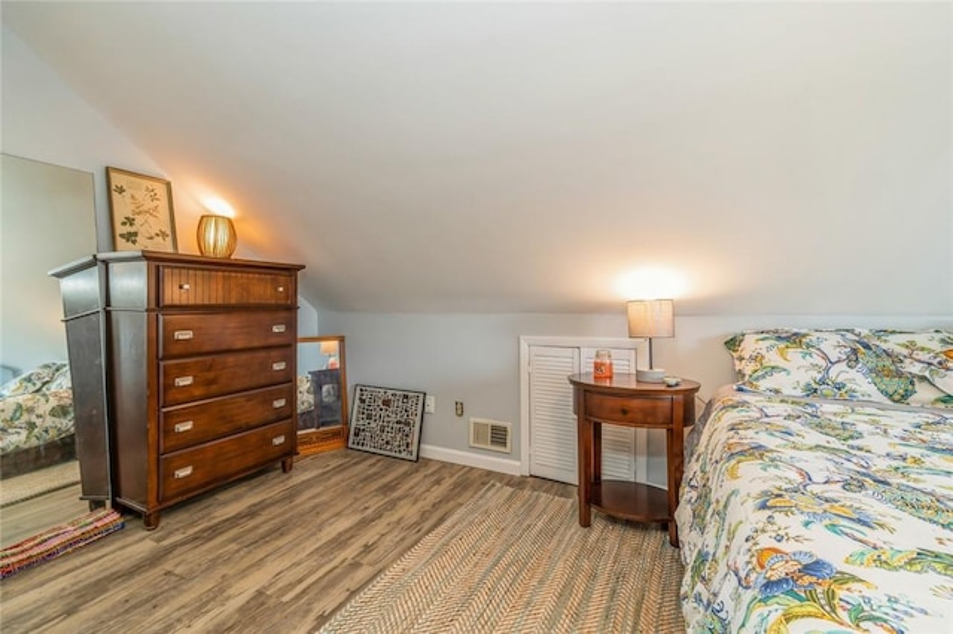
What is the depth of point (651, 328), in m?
1.960
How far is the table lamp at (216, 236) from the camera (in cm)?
256.4
